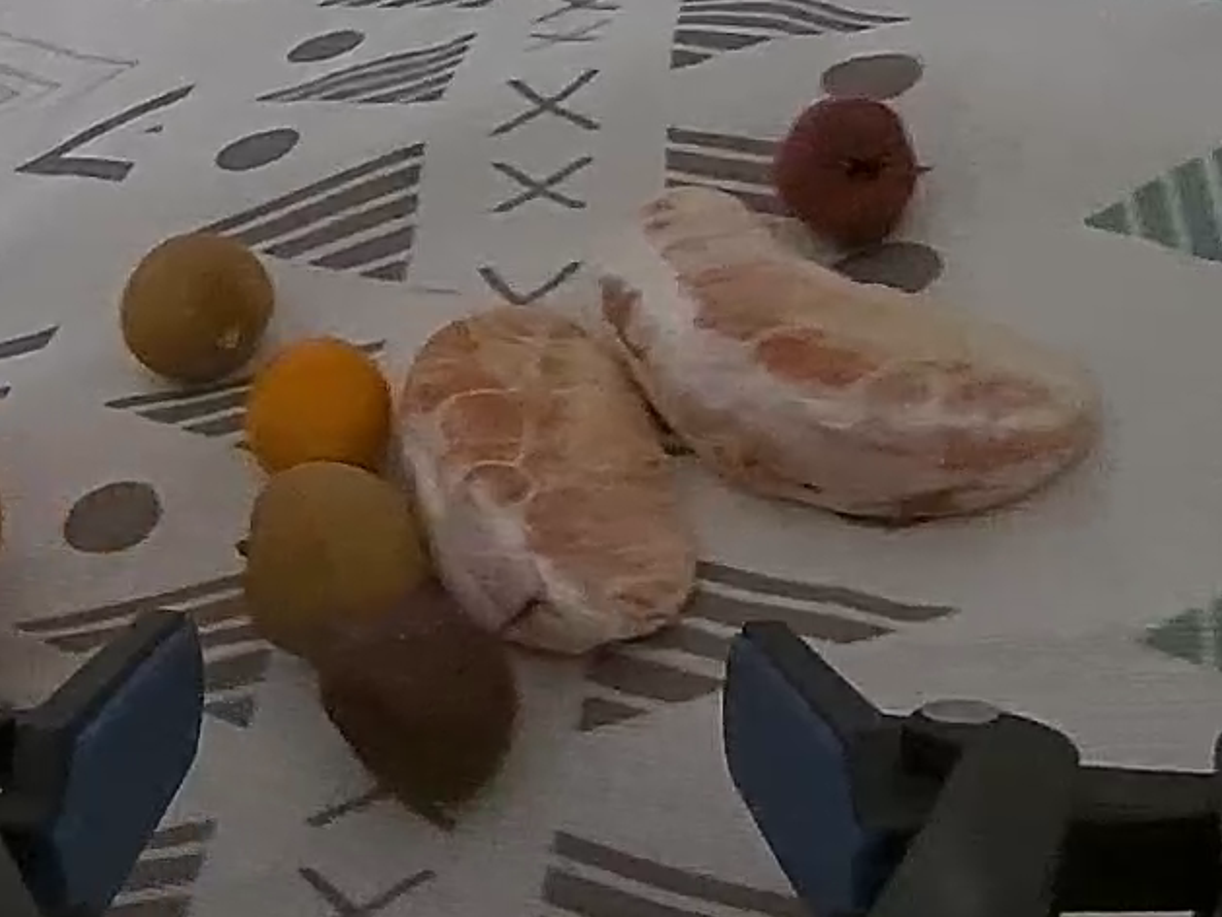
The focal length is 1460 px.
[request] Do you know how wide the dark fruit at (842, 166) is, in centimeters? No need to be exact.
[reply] About 2 centimeters across.
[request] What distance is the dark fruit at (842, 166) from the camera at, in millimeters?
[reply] Its depth is about 232 millimeters.
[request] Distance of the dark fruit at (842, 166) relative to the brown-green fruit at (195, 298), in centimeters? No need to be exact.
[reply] I get 11 centimeters.
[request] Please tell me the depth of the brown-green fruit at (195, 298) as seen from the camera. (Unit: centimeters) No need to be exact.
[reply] Close to 25 centimeters.
